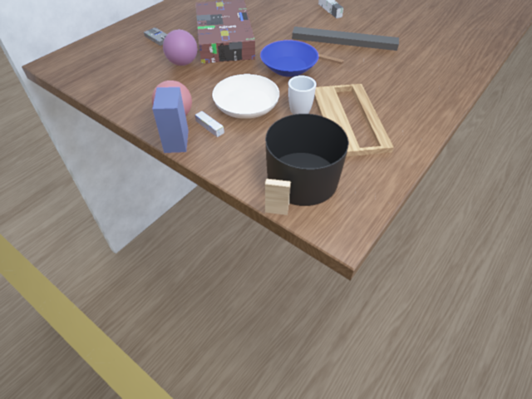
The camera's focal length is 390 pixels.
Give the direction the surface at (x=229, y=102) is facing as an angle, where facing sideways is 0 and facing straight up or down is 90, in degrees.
90°
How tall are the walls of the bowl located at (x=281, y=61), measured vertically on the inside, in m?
0.023 m
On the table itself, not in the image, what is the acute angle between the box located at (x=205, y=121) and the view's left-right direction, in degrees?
46°
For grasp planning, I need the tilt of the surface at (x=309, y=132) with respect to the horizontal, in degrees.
87°
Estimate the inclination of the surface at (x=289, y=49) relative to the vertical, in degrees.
42°
